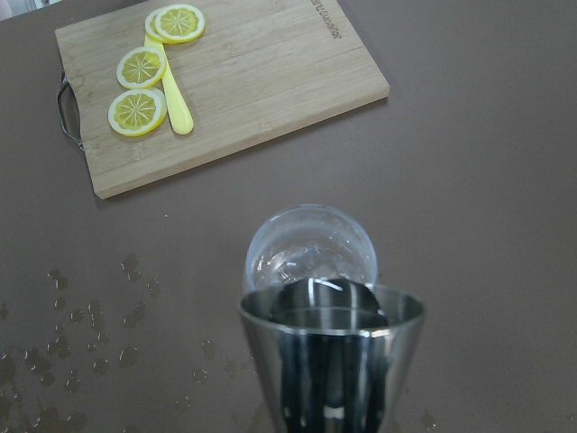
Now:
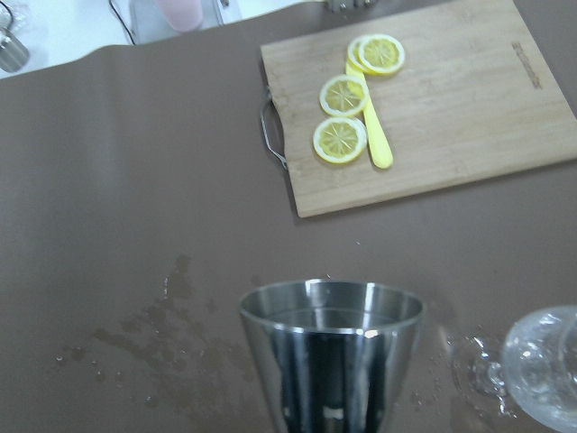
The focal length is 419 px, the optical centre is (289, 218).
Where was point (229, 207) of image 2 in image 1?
[25, 200]
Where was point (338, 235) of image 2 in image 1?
[145, 212]
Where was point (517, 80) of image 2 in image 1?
[316, 33]
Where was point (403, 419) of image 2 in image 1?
[218, 393]
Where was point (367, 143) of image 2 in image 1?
[166, 112]
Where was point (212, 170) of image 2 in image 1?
[6, 164]
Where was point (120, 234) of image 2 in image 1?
out of view
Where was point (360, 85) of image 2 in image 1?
[156, 54]
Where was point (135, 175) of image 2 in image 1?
out of view
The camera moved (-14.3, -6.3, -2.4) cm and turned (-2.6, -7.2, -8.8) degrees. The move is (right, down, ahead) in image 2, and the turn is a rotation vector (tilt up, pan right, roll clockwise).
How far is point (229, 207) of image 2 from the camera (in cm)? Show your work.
Match in image 1: (25, 200)
Lens distortion: small
Corrected for the turn = (25, 200) rotated by (2.6, 7.2, 8.8) degrees = (99, 149)
Disparity in x = 99 - 229 = -130 px
Pixels from centre = 99 - 289 = -190 px
Depth = (focal length × move right - pixels from centre × move ahead) / disparity = (419 × (-14.3) - (-190) × (-2.4)) / (-130) = (-5991.7 - 456) / (-130) = -6447.7 / (-130) = 49.6 cm
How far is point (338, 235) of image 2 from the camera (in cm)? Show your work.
Match in image 1: (145, 212)
Lens distortion: small
Corrected for the turn = (145, 212) rotated by (2.6, 7.2, 8.8) degrees = (205, 176)
Disparity in x = 205 - 338 = -133 px
Pixels from centre = 205 - 289 = -84 px
Depth = (focal length × move right - pixels from centre × move ahead) / disparity = (419 × (-14.3) - (-84) × (-2.4)) / (-133) = (-5991.7 - 201.6) / (-133) = -6193.3 / (-133) = 46.6 cm
